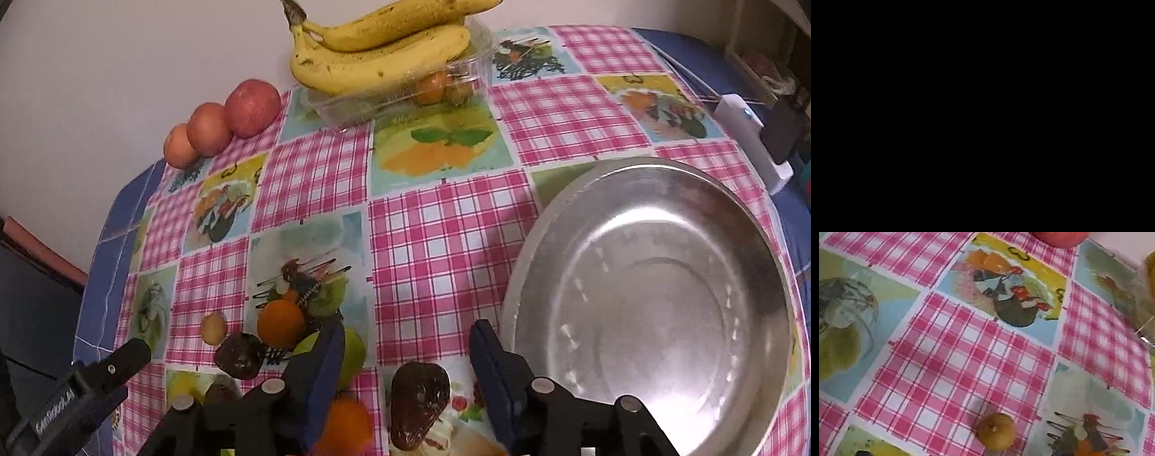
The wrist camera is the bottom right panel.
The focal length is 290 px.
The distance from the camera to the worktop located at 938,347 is 22 cm.
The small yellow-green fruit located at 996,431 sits 18 cm from the camera.
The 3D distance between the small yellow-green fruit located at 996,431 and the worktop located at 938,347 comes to 8 cm.
